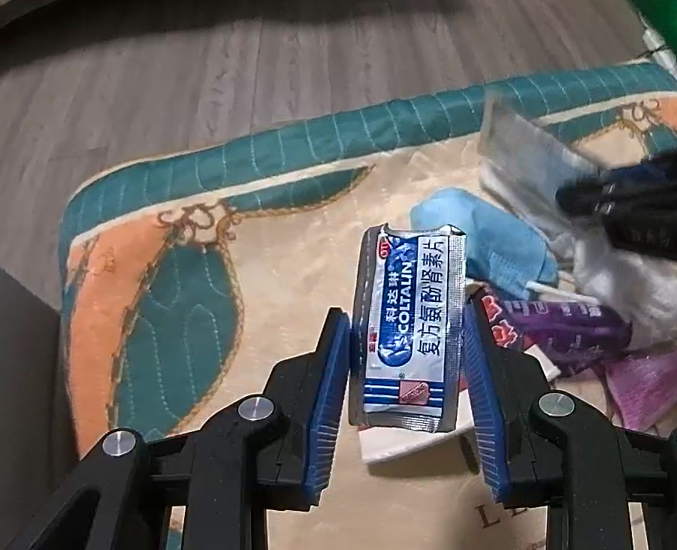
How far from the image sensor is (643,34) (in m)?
0.692

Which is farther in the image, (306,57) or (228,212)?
(306,57)

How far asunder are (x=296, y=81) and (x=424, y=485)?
2.005ft

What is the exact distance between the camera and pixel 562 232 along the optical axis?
0.788ft

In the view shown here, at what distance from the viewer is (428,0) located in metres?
0.749

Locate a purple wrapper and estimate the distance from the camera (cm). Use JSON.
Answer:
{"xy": [566, 322], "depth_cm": 21.2}

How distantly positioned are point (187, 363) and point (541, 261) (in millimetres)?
205

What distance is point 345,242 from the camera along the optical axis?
0.893 feet

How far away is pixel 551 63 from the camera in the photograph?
25.80 inches

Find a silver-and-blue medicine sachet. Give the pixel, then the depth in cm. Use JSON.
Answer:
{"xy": [408, 322], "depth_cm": 11.7}

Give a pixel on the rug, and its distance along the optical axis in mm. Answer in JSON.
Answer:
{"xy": [167, 310], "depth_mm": 258}

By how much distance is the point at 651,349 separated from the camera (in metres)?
0.211

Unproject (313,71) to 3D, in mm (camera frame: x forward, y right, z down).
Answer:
(673, -45, -314)

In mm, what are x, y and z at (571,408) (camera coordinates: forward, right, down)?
(75, 41, 26)

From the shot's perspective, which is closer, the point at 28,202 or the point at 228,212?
the point at 228,212

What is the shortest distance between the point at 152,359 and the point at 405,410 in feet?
0.593

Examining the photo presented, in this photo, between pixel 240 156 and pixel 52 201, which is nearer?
pixel 240 156

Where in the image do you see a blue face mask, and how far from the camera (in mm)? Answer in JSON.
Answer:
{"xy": [491, 247], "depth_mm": 238}

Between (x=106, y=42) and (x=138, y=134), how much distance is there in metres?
0.316

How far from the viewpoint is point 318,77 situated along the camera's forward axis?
0.665 m

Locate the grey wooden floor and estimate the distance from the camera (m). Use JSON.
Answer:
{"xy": [145, 70], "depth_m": 0.708}

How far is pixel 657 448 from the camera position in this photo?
6.7cm
